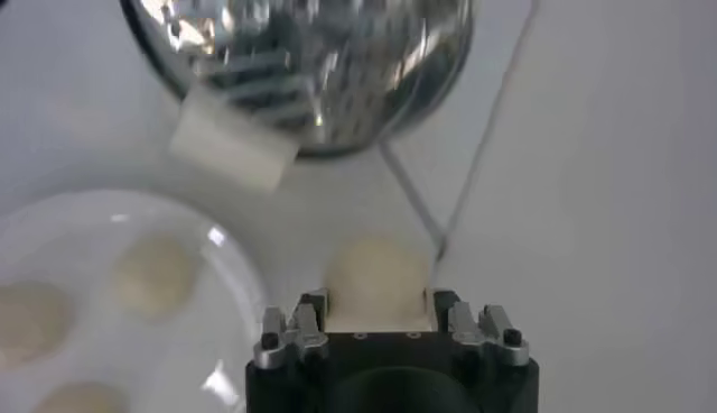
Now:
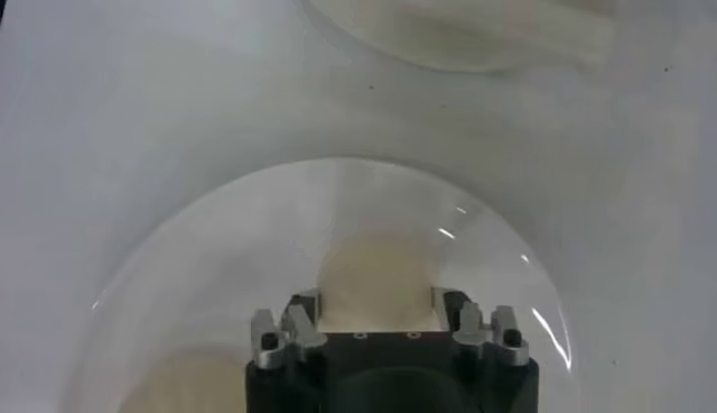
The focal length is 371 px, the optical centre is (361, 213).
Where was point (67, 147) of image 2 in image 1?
out of view
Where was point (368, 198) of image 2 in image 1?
[166, 222]
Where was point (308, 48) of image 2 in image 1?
[159, 133]
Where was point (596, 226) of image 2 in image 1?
[302, 272]
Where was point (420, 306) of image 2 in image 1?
[179, 290]
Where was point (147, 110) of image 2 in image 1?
[43, 136]
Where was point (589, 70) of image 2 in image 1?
[320, 189]
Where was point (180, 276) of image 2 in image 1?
[29, 236]
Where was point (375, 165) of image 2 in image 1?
[175, 206]
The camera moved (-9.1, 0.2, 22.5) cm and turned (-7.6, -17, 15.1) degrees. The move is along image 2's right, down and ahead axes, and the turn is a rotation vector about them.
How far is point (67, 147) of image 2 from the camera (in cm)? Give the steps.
Same point in image 1: out of view, so can't triangulate
Depth ~ 21.4 cm
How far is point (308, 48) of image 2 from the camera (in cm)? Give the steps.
Same point in image 1: (159, 133)
Lens distortion: small
With the camera's turn undone = (159, 133) rotated by (7.6, 17, -15.1) degrees = (262, 130)
Parallax in y = 130 - 48 = 82 px
Pixels from centre = 130 - 213 = -83 px
Depth = (focal length * move down - pixels from centre * move ahead) / parallax = (371 * 0.2 - (-83) * 22.5) / 82 = (74.2 - (-1867.5)) / 82 = 1941.7 / 82 = 23.7 cm
